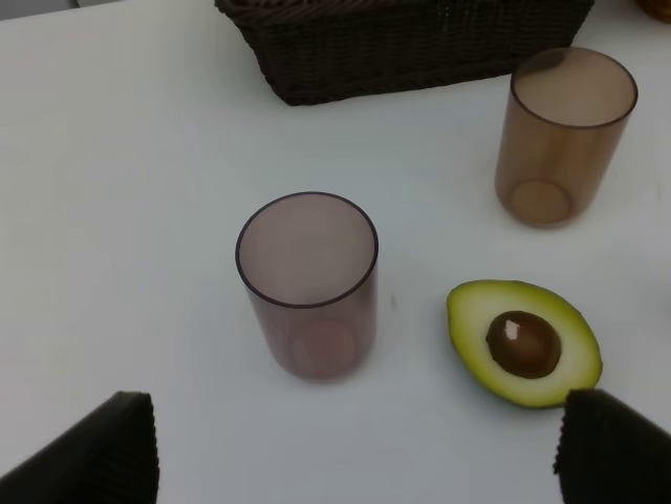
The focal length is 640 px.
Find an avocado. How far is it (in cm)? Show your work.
Pixel: (524, 342)
Endpoints: (453, 344), (598, 344)
Span in pixels = 598 − 453 = 145 px
True span ≈ 7.6 cm
Depth = focal length × true span / span in pixels = 640 × 7.6 / 145 = 33.5 cm
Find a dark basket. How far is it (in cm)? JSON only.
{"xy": [419, 51], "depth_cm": 48.9}
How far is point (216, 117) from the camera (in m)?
0.52
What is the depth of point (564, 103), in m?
0.41
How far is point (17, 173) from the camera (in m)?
0.50
